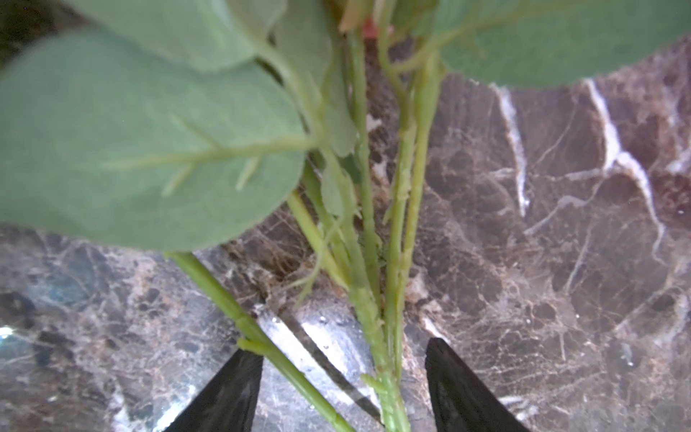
required lateral move for the bouquet near (390, 261): right
gripper advance to level with the bouquet near (390, 261): 1.5 centimetres
Image vertical correction to aim the gripper at the bouquet near (390, 261): up
